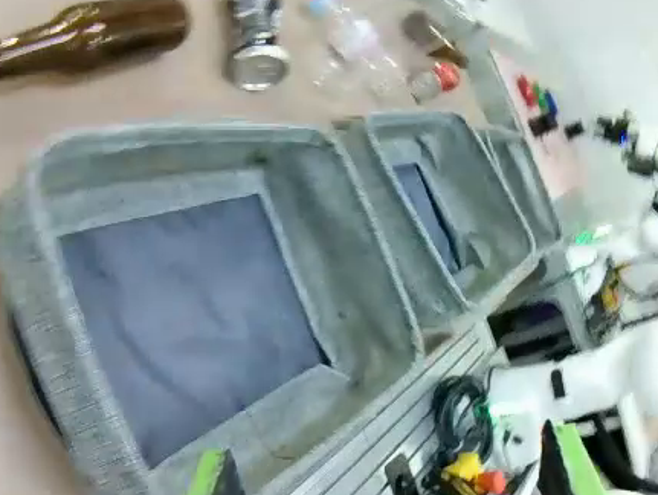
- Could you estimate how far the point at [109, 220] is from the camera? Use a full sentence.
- Relative to the camera, the point at [109, 220] sits at a depth of 352 mm.
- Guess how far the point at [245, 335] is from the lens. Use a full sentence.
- The distance between the lens and the point at [245, 335] is 420 mm.
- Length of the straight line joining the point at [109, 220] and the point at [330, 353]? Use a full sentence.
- The point at [109, 220] and the point at [330, 353] are 225 mm apart.
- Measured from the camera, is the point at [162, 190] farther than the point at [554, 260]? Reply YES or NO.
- NO
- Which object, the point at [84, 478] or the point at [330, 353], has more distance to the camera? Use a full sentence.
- Of the point at [84, 478] and the point at [330, 353], the one farther from the camera is the point at [330, 353].
